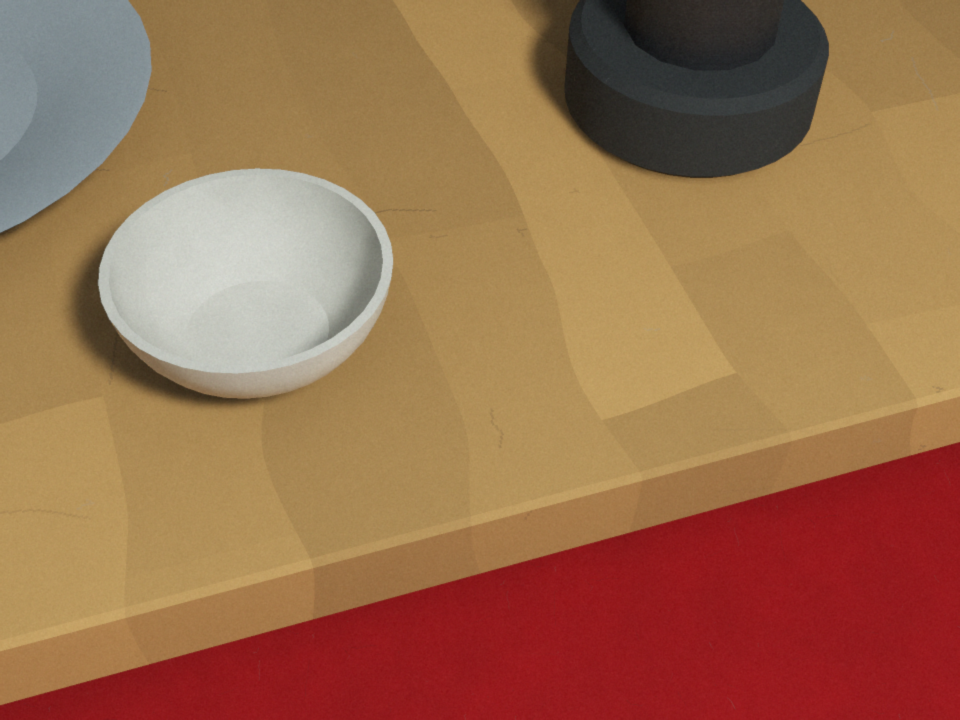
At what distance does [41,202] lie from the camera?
1.441 feet

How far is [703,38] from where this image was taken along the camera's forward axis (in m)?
0.453

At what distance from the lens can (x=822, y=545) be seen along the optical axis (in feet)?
3.789

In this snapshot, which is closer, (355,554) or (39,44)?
(355,554)

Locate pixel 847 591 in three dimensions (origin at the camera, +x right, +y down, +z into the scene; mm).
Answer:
(308, 194, 1124)

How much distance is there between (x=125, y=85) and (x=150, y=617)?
21.2 cm

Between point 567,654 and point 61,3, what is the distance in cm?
71.2

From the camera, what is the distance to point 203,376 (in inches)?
14.65

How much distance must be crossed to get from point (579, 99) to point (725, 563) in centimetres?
73.1

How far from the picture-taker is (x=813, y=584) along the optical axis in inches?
44.43

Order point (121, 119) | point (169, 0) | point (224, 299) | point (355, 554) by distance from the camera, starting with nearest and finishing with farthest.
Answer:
point (355, 554) → point (224, 299) → point (121, 119) → point (169, 0)

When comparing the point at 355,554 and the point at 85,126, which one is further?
the point at 85,126

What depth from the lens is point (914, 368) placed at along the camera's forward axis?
0.420 m

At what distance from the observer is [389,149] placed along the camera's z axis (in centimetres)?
48.6

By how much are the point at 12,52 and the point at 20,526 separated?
0.727 feet

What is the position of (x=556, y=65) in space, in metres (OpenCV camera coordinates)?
(0.030, -0.115, 0.522)

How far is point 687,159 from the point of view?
46.8 cm
